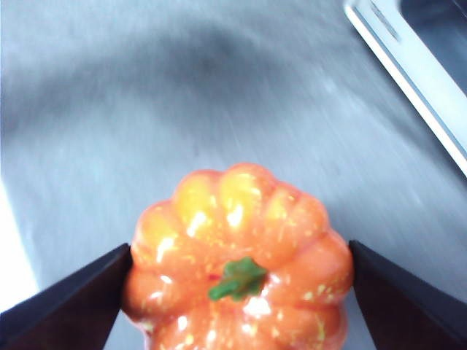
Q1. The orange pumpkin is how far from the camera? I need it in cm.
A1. 10

